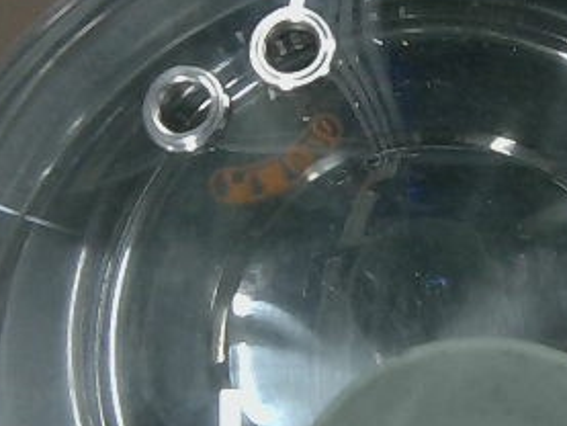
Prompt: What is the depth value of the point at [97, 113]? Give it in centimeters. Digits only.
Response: 20.0

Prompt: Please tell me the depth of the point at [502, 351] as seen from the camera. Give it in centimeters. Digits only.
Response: 15.6

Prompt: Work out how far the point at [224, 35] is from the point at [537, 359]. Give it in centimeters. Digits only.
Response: 9.3

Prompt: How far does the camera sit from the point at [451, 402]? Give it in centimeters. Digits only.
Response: 15.4

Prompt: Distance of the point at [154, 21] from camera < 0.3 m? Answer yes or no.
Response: Yes

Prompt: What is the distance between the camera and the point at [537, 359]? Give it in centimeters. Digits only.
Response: 15.6

